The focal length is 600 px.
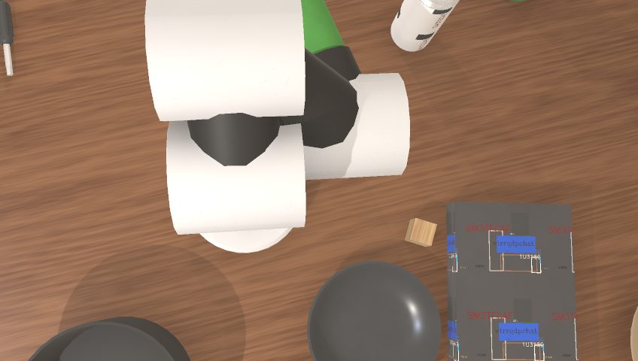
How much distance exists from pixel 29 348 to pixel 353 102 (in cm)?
46.1

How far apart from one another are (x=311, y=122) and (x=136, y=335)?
34.4 cm

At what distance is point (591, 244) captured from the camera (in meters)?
0.751

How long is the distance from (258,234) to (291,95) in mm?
263

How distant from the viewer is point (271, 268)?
712 mm

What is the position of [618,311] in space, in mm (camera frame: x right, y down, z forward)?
(371, 163, 742)

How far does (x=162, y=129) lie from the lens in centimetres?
72.4

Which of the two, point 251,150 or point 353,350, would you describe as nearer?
point 251,150

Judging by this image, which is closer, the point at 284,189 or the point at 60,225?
the point at 284,189

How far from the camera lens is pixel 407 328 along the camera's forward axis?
28.00 inches

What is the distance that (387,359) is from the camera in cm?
70.5

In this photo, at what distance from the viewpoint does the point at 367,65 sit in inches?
29.87

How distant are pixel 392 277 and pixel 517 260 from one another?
0.151 metres

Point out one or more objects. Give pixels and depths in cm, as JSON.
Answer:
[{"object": "screwdriver", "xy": [6, 34], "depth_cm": 70.8}, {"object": "bowl", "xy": [374, 316], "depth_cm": 71.1}, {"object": "block", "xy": [420, 232], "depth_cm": 70.7}]

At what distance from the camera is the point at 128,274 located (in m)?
0.697

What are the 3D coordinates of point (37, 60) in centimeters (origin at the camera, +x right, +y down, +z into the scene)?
(-34.1, -14.5, 72.3)

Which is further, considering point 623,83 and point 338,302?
point 623,83

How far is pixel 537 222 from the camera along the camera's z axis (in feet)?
2.357
